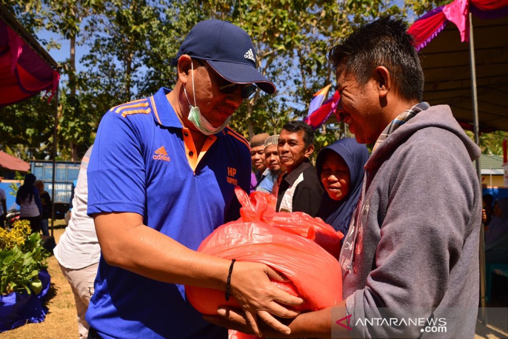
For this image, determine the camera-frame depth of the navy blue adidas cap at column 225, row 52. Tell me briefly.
I'd estimate 1222 mm.
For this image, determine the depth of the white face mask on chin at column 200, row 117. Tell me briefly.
I'd estimate 1264 mm.
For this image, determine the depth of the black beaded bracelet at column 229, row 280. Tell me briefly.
I'd estimate 1053 mm.
